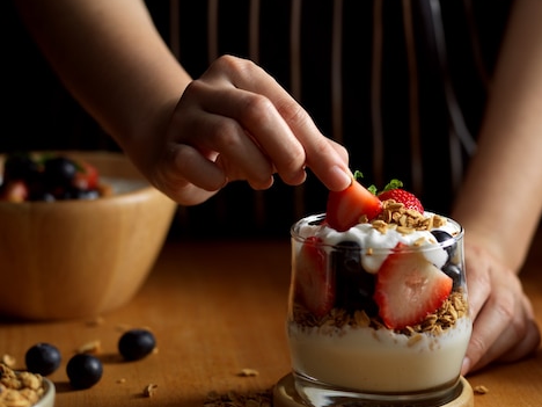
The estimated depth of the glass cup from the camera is 0.79 m.
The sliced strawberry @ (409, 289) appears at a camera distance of 0.79 m.
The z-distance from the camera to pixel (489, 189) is 1.00 m.
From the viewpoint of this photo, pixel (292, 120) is 0.81 m away.
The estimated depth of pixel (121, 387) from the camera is 0.88 m.
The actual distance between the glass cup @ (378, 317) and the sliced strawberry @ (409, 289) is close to 0.02 m.
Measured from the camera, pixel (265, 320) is 0.99 m away.
